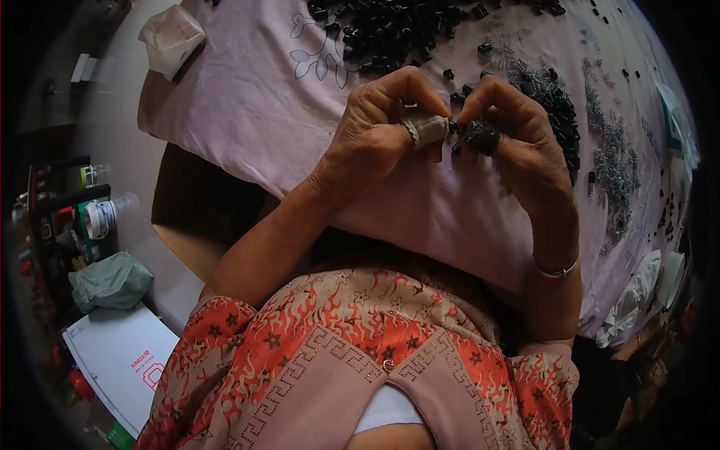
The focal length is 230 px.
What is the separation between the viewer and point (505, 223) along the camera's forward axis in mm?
215

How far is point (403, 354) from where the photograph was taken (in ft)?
0.53

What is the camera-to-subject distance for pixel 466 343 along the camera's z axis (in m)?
0.17

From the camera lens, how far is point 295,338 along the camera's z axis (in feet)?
0.53

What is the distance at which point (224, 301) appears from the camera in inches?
7.37

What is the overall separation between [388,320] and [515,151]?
163mm

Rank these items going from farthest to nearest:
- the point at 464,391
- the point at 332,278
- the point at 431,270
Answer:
the point at 431,270 → the point at 332,278 → the point at 464,391

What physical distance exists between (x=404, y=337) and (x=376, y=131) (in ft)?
0.52

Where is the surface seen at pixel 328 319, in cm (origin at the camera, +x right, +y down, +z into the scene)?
(-2.4, 8.7, 18.8)

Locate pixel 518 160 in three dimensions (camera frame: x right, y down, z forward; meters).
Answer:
(0.111, -0.041, 0.124)

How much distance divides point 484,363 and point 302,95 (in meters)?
0.32

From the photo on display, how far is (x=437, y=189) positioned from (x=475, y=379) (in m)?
0.18

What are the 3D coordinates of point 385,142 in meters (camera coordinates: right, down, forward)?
(0.020, -0.052, 0.147)

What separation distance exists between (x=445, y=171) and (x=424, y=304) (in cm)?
13.5

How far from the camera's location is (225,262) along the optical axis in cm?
22.6

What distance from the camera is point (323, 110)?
0.21m

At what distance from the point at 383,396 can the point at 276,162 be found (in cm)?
24.2

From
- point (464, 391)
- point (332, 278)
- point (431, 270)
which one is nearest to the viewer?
point (464, 391)

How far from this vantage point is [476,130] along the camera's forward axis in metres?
0.14

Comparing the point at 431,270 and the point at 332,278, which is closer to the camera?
the point at 332,278

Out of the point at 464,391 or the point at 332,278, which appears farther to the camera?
the point at 332,278

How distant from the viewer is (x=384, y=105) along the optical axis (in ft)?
0.50
